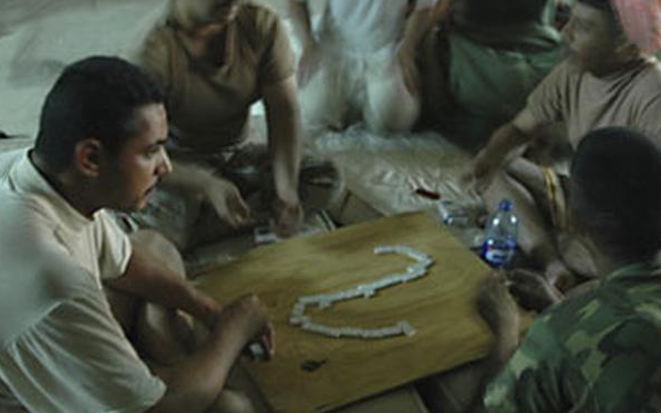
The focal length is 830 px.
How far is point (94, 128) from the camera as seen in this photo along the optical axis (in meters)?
1.40

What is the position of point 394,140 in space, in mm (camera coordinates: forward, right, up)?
(3150, 243, 251)

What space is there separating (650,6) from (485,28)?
3.33ft

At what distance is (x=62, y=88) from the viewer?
1.43 meters

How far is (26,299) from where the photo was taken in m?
1.26

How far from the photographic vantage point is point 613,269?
1.25 meters

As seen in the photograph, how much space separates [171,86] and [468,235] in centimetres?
100

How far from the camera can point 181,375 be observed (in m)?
1.53

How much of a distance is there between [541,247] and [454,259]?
327 mm

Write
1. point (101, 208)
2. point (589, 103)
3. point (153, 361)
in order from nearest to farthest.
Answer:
point (101, 208) → point (153, 361) → point (589, 103)

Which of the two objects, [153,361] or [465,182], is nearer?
[153,361]

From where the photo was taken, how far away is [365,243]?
2.29 meters

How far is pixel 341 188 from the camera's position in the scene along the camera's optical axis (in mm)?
2711

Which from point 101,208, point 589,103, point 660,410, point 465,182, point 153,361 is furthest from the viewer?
point 465,182

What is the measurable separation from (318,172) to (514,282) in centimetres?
87

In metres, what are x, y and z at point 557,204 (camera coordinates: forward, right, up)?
(2.43, 0.66, 0.01)

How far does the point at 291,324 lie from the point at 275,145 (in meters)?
0.81

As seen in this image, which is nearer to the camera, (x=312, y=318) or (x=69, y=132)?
(x=69, y=132)

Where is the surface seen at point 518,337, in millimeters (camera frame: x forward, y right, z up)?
(1881, 427, -296)

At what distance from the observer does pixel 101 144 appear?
142cm

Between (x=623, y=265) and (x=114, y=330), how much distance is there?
2.62ft

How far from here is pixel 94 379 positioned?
4.26ft
